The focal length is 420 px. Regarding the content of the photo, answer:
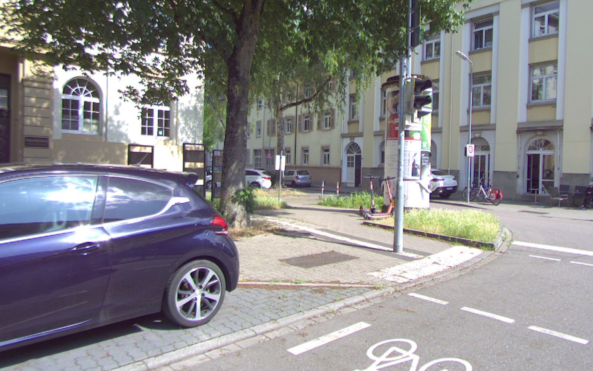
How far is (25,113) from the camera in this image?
15984mm

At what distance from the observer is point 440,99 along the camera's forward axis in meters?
27.4

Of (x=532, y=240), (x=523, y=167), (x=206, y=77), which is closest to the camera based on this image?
(x=532, y=240)

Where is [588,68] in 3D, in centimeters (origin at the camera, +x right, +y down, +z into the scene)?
(1462, -563, 2069)

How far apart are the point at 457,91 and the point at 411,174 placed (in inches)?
639

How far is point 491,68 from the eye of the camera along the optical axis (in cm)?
2488

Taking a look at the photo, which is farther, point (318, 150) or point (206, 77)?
point (318, 150)

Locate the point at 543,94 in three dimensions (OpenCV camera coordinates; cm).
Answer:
(1450, -514, 2442)

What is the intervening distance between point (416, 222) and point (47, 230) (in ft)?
28.8

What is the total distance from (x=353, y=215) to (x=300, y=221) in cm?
269

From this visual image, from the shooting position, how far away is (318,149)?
38413 mm

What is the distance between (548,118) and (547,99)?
949 millimetres

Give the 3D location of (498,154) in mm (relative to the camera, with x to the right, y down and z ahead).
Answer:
(11802, -1755, 24390)

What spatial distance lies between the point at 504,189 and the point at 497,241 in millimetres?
17676

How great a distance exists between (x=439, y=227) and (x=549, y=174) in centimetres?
1936

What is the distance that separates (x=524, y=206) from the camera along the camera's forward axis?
20128 mm

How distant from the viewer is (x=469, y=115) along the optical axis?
26.0 metres

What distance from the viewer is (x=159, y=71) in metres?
12.3

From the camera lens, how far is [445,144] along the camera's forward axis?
27.1 metres

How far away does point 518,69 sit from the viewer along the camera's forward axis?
23372 millimetres

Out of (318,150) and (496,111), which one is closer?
(496,111)

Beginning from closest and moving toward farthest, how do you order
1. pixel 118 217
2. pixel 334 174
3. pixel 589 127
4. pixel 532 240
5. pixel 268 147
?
1. pixel 118 217
2. pixel 532 240
3. pixel 589 127
4. pixel 334 174
5. pixel 268 147

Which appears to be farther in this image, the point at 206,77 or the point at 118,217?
the point at 206,77
